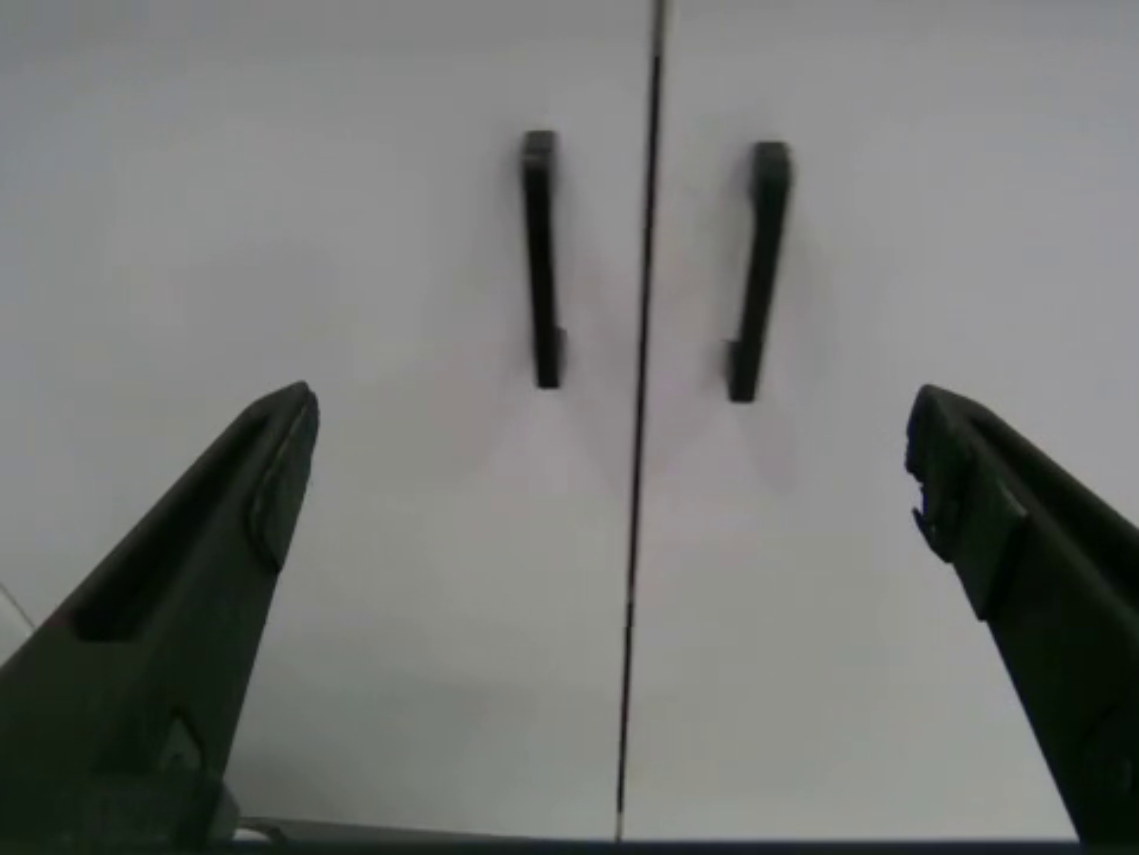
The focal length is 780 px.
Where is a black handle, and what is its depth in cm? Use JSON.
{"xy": [770, 153], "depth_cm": 28.0}
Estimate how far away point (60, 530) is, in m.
0.458
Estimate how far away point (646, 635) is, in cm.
50.1
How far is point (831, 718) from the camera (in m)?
0.548
